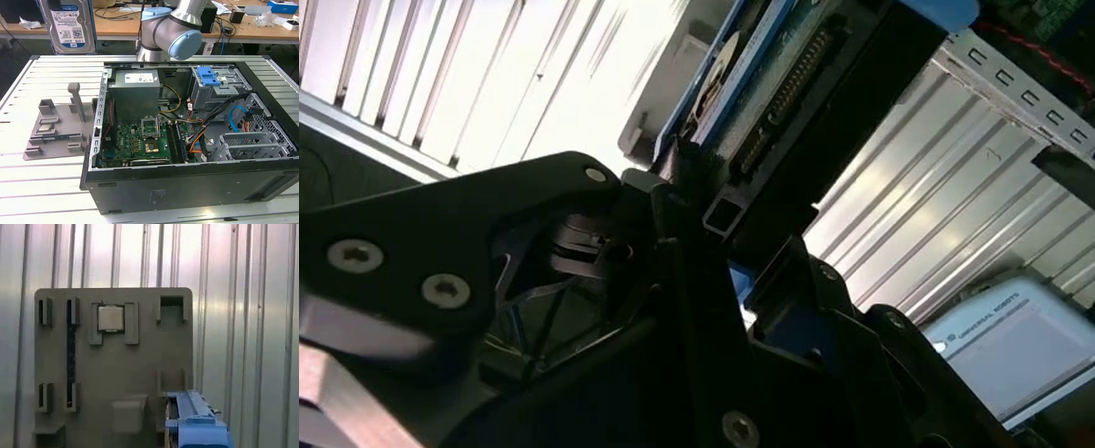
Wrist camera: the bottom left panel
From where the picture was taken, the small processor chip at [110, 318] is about 47.6 cm away.
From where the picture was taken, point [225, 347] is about 48.5 cm away.
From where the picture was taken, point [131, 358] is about 48.0 cm away.
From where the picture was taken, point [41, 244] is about 50.3 cm away.
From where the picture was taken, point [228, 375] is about 48.4 cm away.
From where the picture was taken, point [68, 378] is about 46.8 cm away.
